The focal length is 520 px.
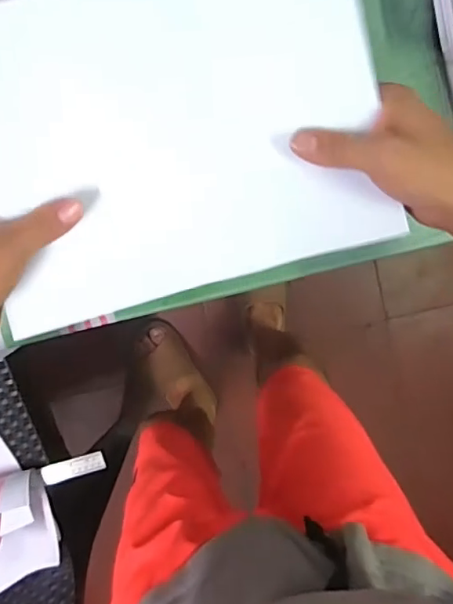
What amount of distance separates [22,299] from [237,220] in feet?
0.501

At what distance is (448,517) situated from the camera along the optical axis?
4.170 feet

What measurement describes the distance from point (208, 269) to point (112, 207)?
0.078 m

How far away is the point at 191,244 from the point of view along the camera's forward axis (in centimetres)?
35.0

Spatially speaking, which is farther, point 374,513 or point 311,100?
point 374,513

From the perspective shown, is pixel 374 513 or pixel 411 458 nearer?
pixel 374 513

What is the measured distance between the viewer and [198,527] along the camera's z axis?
1.886 feet

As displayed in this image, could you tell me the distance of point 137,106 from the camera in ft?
1.064

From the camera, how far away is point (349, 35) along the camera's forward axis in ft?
1.021

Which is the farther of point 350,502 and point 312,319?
point 312,319

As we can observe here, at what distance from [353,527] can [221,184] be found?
13.50 inches

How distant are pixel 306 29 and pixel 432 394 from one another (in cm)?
109.3

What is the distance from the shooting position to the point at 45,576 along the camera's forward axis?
79.5cm

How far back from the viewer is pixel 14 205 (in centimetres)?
32.9

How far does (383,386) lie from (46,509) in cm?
79.5

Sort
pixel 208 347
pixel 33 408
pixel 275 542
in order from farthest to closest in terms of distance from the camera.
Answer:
pixel 208 347 → pixel 33 408 → pixel 275 542

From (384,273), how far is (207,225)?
0.932 m

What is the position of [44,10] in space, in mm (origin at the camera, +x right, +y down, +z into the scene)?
(-117, -188, 301)

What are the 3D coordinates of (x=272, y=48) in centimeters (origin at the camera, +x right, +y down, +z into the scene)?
(3.0, -16.8, 32.1)

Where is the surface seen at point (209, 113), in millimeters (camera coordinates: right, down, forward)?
(-12, -128, 332)

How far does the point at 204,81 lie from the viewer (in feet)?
1.067

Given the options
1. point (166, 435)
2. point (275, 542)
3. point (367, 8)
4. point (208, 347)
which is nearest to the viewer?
point (367, 8)

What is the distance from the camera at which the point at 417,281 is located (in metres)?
1.202
